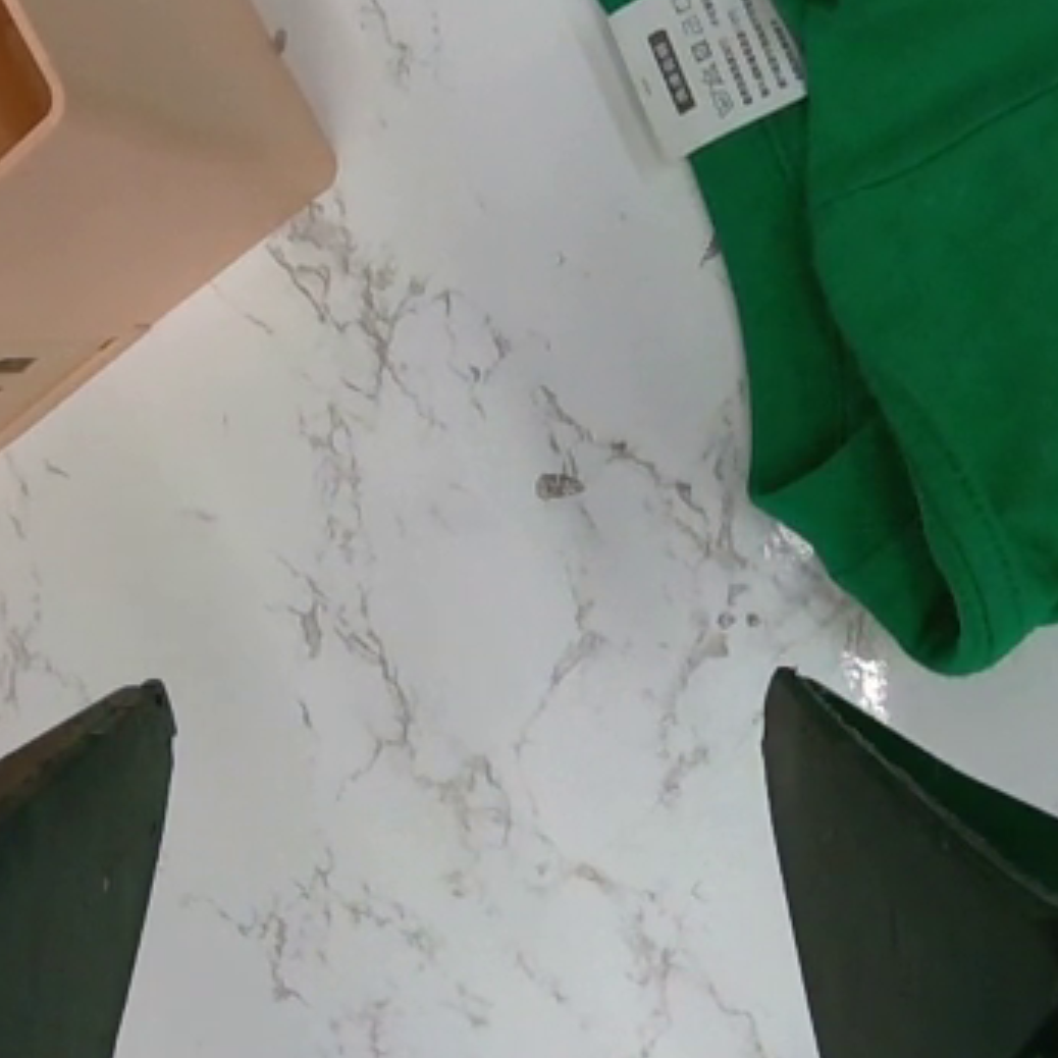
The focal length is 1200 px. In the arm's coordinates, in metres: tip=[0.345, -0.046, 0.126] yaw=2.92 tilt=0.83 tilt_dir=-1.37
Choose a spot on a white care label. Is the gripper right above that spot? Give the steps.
White care label: at (707, 44)
Spot straight below the gripper: (690, 581)
Gap right in the image ≈ 0.004 m
Gap up in the image ≈ 0.103 m
Image right, in the arm's axes = (cos(yaw), sin(yaw)) = (cos(2.92), sin(2.92)) = (-0.976, 0.220)
Image up, in the arm's axes = (-sin(yaw), cos(yaw)) = (-0.220, -0.976)
Move = gap right * image right + gap up * image up = 0.004 * (-0.976, 0.220) + 0.103 * (-0.220, -0.976) = (-0.027, -0.100) m
Goal = tip + move = (0.345, -0.046) + (-0.027, -0.100) = (0.318, -0.146) m
Length of the move = sqrt((-0.027)^2 + (-0.100)^2) = 0.104 m
Lined up (within 0.02 m)? 0.104 >= 0.02, so no
